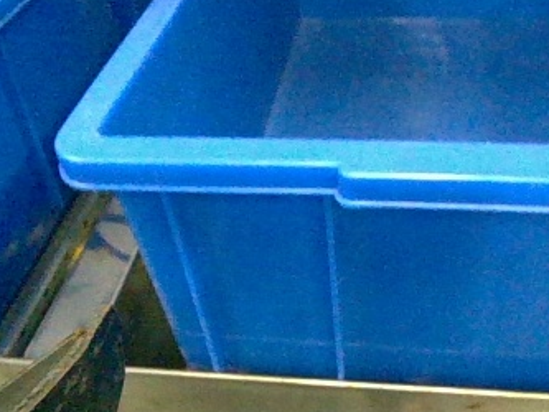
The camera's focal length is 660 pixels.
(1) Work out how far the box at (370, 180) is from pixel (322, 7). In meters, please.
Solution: 0.511 m
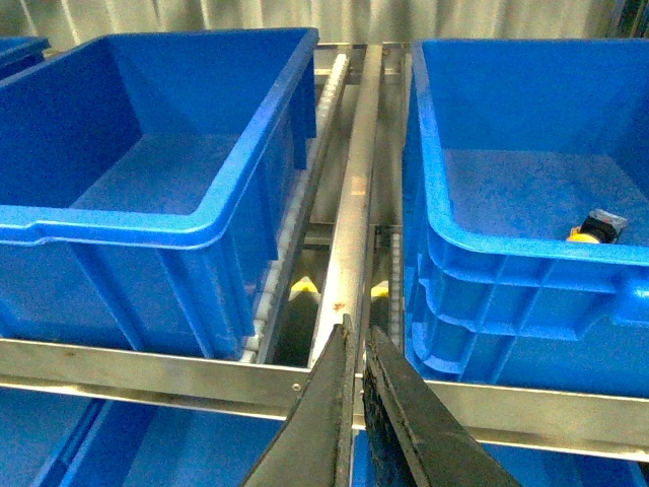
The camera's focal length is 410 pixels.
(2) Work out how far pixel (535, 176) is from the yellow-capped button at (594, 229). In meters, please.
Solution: 0.176 m
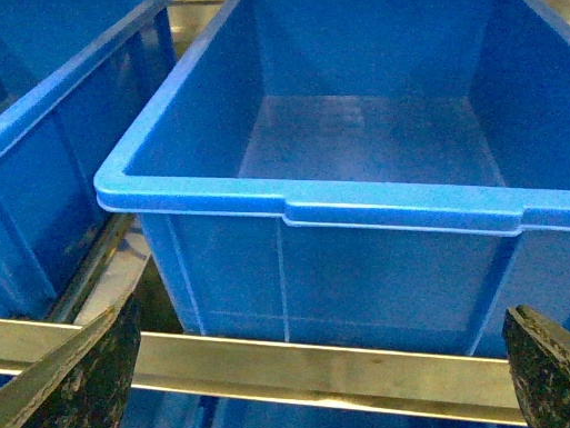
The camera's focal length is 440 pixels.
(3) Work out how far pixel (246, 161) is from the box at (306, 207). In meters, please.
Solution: 0.364 m
